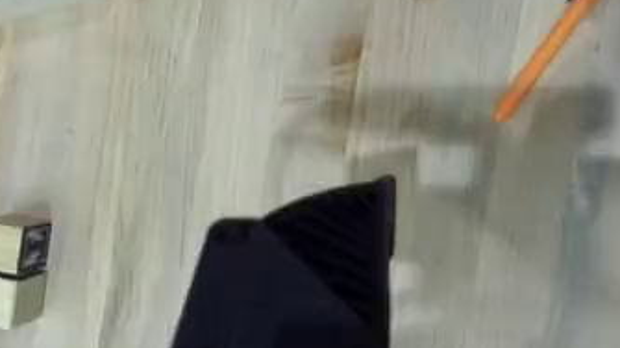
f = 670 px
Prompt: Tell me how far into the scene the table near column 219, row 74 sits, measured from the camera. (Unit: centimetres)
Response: Roughly 43.5 centimetres.

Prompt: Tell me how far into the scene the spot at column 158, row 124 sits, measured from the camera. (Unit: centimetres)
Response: Roughly 44.6 centimetres.

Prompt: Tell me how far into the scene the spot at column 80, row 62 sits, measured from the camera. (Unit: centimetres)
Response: Roughly 45.5 centimetres.

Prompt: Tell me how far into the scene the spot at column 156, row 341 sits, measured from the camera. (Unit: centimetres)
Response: Roughly 45.6 centimetres.

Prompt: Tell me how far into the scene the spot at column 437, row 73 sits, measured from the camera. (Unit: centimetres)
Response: Roughly 40.4 centimetres.

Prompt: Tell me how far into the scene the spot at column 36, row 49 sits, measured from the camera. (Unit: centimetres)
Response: Roughly 46.2 centimetres.

